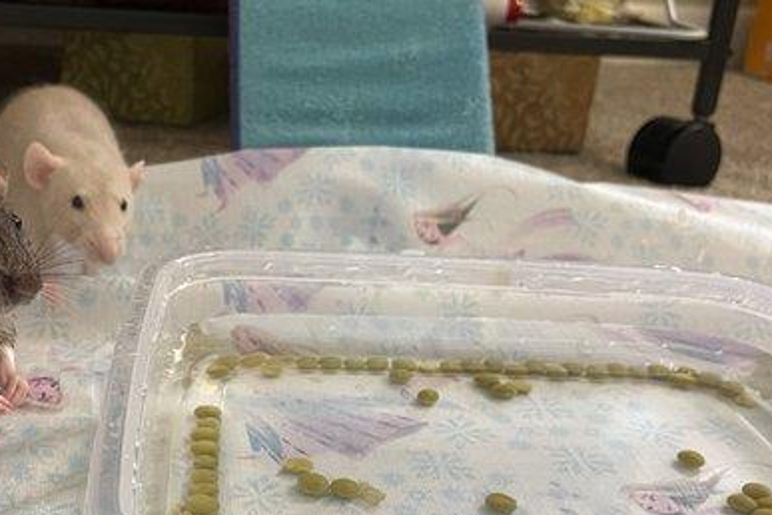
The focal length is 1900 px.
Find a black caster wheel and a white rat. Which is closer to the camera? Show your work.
Black caster wheel: at (675, 152), depth ≈ 108.5 cm
White rat: at (66, 170), depth ≈ 80.3 cm
Comparison: 80.3 < 108.5
Closer to the camera: white rat
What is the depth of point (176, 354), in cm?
72.9
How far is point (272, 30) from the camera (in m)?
0.924
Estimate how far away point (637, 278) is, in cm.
74.6
